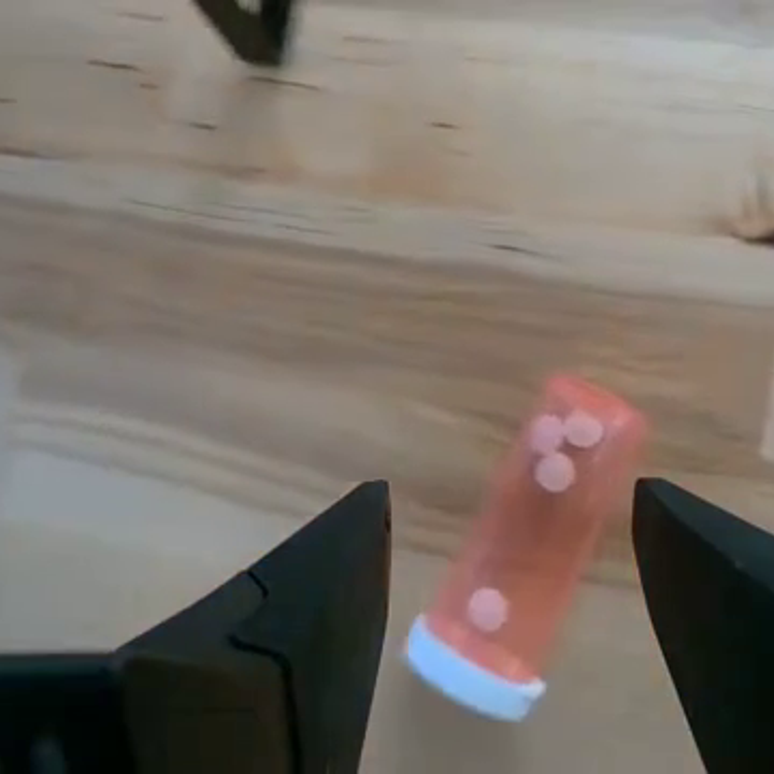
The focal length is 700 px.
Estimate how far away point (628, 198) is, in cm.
15.5
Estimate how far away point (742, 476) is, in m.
0.146
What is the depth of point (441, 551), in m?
0.152
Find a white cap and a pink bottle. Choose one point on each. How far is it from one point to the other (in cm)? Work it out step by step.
White cap: pixel (502, 697), depth ≈ 14.1 cm
Pink bottle: pixel (482, 637), depth ≈ 14.9 cm
Gap across the image ≈ 1.0 cm
Depth gap = 14.9 − 14.1 = 0.8 cm
Distance = √(gap across the image² + depth gap²) = √(1.0² + 0.8²) = 1.3 cm
